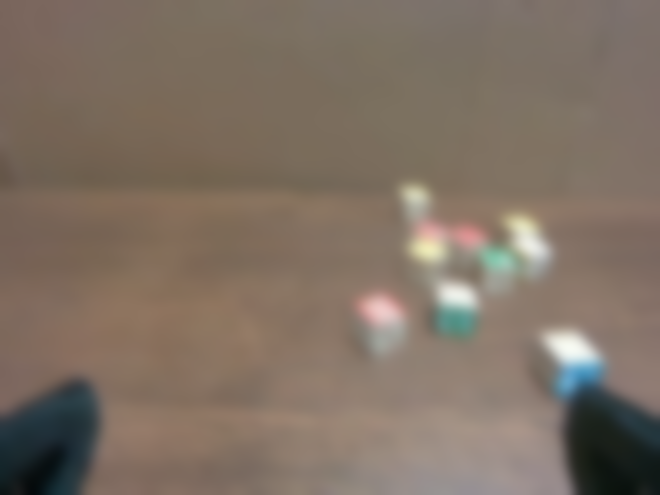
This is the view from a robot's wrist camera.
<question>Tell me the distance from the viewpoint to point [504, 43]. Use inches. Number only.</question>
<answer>20.8</answer>
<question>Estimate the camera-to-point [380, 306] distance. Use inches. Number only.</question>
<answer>13.8</answer>
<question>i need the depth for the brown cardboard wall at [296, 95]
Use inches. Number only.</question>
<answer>22.4</answer>
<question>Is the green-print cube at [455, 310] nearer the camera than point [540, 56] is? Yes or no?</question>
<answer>yes</answer>
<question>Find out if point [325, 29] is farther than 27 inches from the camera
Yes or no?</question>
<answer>no</answer>
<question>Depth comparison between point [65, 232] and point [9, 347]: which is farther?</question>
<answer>point [65, 232]</answer>
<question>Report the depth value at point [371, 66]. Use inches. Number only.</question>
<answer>21.5</answer>
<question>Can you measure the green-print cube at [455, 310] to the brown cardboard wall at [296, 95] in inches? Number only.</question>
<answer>14.0</answer>
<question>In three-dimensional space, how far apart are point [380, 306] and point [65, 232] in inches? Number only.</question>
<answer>15.1</answer>
